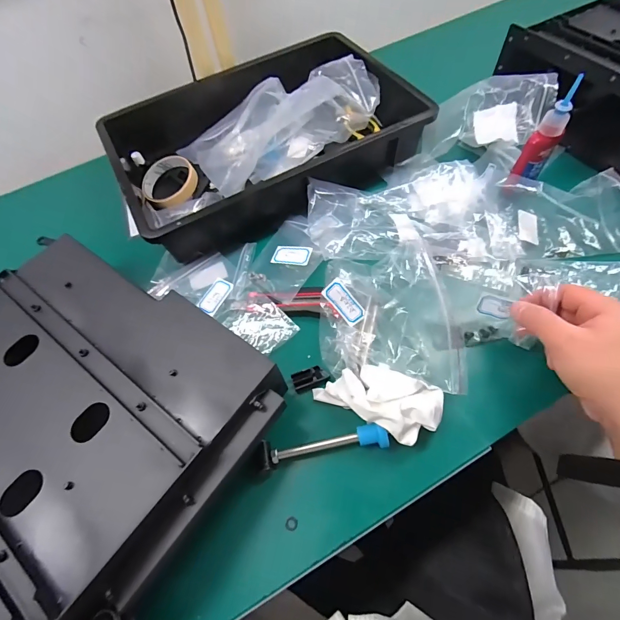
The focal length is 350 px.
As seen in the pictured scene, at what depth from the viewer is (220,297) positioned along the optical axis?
0.45 m

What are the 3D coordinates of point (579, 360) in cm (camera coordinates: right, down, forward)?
(23.4, 4.4, 30.5)

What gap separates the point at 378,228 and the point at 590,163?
1.090ft

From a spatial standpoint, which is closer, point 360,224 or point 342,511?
point 342,511

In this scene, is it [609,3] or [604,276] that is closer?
[604,276]

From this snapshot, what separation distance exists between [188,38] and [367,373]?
583 mm

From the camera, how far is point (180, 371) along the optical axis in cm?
31.7

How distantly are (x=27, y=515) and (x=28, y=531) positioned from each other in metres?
0.01

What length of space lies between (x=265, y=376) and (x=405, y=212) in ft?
1.04

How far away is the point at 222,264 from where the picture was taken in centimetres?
48.5

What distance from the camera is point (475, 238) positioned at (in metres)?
0.46

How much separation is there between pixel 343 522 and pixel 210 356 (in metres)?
0.20

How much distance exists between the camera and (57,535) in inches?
10.24

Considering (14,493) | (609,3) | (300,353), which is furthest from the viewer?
(609,3)

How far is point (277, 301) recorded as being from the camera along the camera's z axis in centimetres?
43.6

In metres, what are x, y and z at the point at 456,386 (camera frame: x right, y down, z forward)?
(0.153, 0.080, 0.368)

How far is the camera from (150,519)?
0.26 meters

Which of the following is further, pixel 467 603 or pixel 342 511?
pixel 467 603

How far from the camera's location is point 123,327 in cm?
34.6

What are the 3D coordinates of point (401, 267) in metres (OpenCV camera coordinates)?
(0.101, -0.047, 0.392)

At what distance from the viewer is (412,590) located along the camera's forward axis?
447 mm

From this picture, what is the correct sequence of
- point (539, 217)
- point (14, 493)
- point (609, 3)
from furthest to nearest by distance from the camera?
1. point (609, 3)
2. point (539, 217)
3. point (14, 493)

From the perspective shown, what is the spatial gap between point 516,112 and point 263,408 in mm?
561
